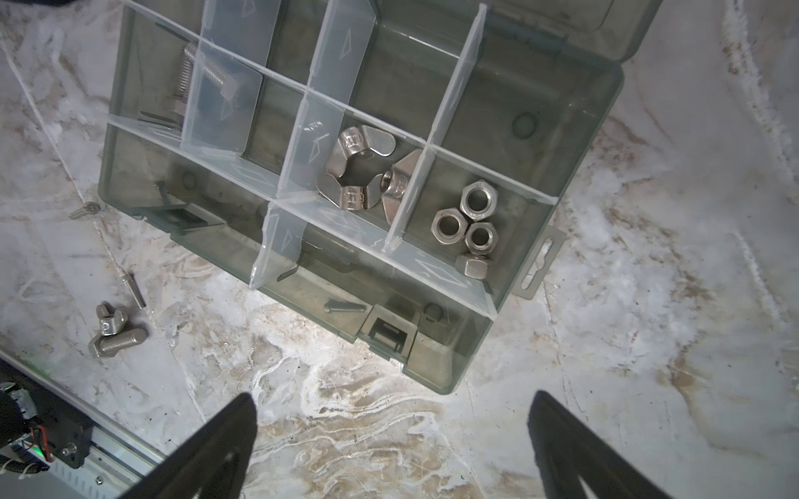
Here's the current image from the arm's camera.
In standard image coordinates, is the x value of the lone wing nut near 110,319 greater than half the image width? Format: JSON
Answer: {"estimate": "no"}
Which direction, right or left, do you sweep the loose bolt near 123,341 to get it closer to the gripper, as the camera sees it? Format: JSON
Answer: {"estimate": "right"}
